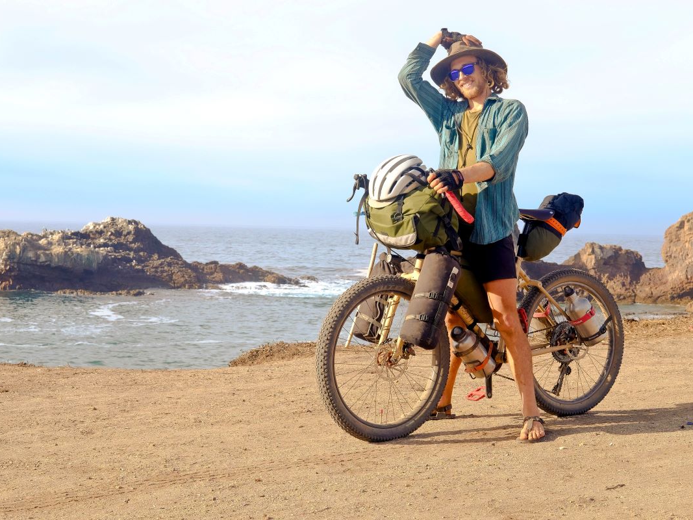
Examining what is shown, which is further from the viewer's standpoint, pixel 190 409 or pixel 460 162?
pixel 190 409

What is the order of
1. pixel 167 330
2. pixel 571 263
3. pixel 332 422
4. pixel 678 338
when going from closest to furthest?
pixel 332 422 < pixel 678 338 < pixel 167 330 < pixel 571 263

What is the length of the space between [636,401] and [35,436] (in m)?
4.78

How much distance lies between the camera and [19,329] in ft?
72.3

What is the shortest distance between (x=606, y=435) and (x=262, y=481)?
237 centimetres

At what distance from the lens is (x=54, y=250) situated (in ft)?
115

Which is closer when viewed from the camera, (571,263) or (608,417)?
(608,417)

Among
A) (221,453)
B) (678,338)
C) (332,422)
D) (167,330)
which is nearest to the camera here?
(221,453)

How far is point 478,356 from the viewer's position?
453cm

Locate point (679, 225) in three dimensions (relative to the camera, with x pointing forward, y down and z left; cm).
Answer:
(3206, -166, -1627)

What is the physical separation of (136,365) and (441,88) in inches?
502

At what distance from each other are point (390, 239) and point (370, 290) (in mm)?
378

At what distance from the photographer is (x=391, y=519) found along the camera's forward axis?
3.08m

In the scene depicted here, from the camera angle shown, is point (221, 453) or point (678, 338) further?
point (678, 338)

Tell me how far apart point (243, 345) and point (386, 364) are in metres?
14.8

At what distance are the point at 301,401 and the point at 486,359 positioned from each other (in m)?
1.94

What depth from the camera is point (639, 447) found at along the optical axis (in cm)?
410

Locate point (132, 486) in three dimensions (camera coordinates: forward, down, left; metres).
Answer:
(3.55, 1.23, 1.17)

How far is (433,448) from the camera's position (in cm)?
419

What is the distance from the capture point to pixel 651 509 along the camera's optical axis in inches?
124

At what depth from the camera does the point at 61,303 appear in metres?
29.7

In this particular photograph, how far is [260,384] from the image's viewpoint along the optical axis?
22.6 feet

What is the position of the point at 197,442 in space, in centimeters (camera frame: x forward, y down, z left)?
(443, 124, 101)
